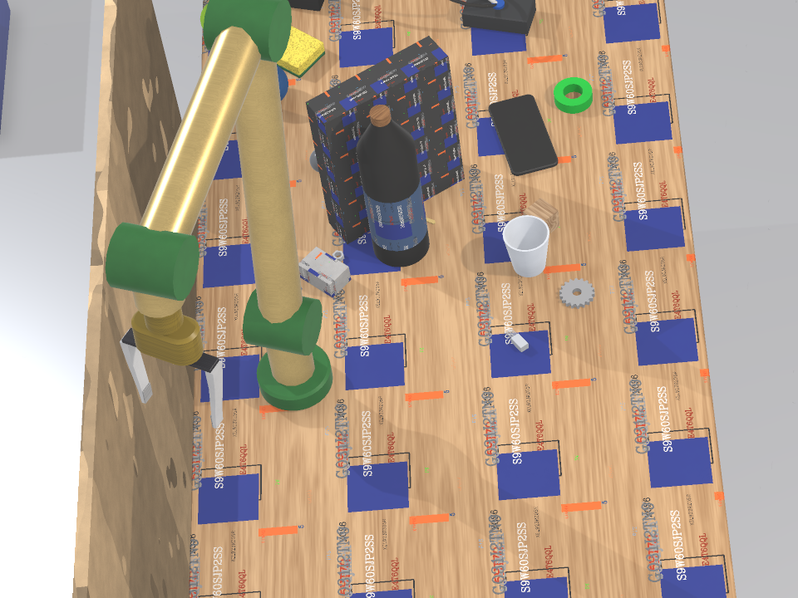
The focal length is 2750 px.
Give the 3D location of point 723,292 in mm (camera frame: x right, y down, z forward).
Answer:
(584, -11, 4942)

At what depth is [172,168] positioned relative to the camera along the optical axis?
11.473 ft

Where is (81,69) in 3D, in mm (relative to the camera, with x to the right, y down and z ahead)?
(-630, -456, 5450)

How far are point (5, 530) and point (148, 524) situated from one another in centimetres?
60.1

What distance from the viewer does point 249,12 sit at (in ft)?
11.789

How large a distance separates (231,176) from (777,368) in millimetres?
1075

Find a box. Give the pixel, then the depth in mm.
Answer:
(410, 106), 4148 mm

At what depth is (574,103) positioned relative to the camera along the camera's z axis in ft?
14.413

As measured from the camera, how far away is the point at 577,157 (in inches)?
171.18

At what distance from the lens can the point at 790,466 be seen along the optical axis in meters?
4.699

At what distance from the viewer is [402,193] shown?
4.117 meters

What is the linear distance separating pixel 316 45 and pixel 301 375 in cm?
69.4

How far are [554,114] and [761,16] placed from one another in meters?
1.074

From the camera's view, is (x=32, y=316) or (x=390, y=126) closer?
(x=390, y=126)

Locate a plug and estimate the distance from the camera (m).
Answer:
[517, 340], 4.124 m

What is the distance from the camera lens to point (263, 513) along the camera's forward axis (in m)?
3.992

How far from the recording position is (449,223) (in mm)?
4292

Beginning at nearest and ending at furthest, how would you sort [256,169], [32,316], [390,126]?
[256,169]
[390,126]
[32,316]

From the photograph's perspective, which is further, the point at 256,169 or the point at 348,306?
the point at 348,306
